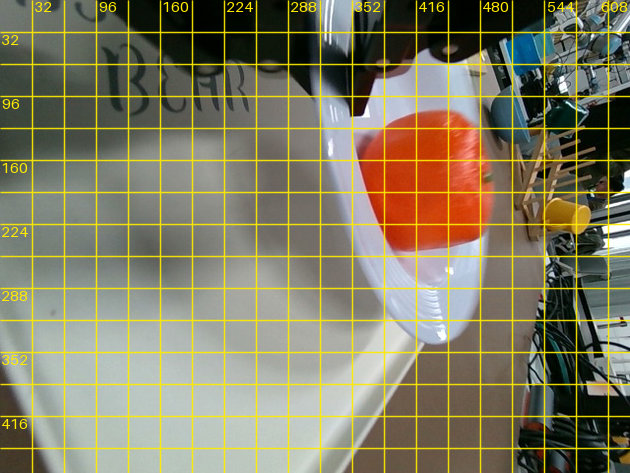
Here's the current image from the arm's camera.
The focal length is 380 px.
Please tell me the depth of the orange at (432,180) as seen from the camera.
16.6 cm
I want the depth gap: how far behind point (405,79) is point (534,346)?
40.8 cm
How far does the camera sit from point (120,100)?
14.7 cm
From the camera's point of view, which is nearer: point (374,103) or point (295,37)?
point (295,37)
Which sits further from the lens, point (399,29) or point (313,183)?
point (313,183)
